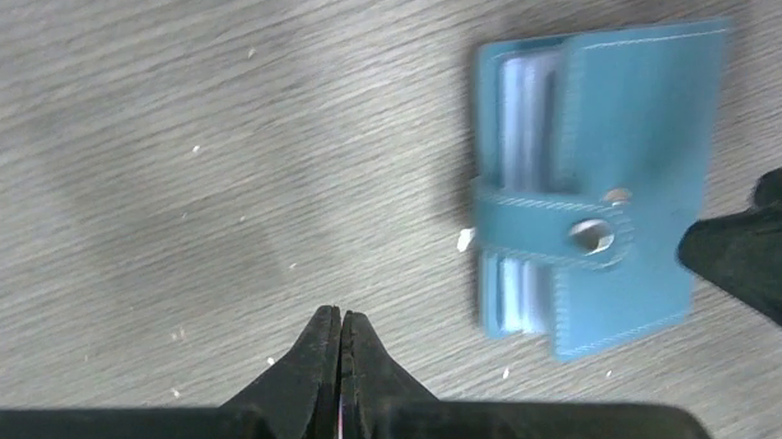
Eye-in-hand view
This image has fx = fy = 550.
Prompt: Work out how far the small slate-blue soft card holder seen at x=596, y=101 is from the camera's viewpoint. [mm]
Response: The small slate-blue soft card holder seen at x=596, y=101 sits 156 millimetres from the camera.

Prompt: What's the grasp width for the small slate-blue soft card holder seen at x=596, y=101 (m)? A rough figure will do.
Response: For the small slate-blue soft card holder seen at x=596, y=101, the width is 0.08 metres.

